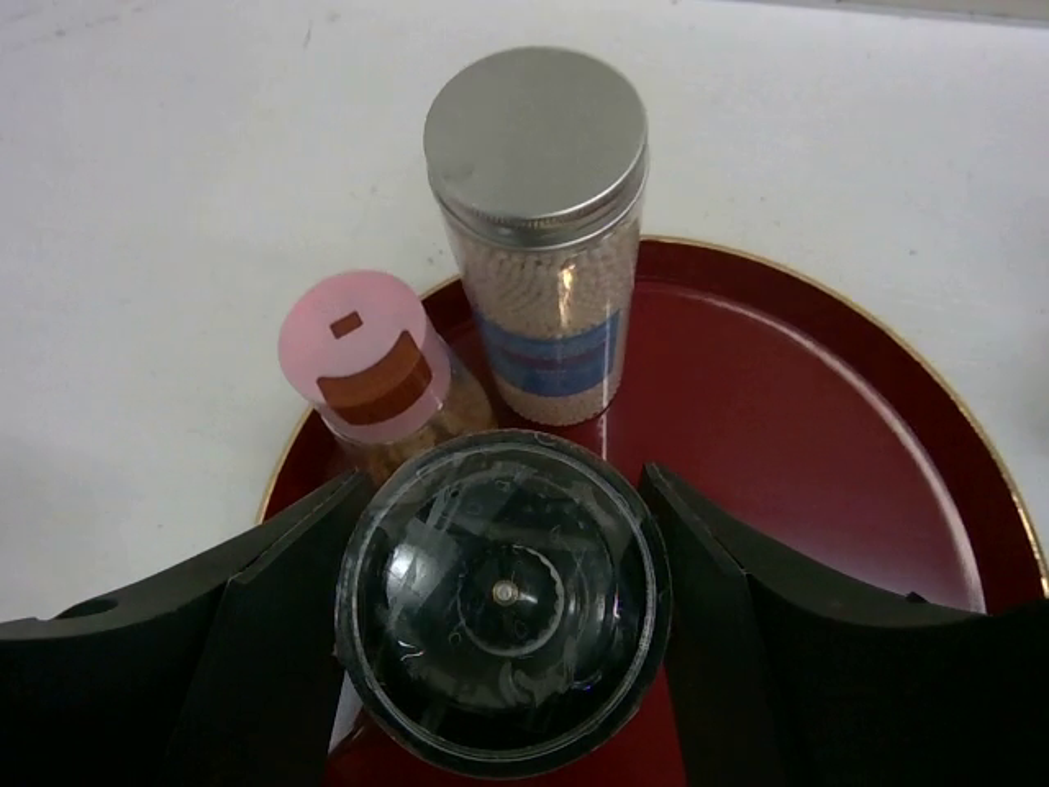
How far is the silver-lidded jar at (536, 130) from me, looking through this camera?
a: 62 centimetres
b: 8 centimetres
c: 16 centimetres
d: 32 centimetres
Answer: c
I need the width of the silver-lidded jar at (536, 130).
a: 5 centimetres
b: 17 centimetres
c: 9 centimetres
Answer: a
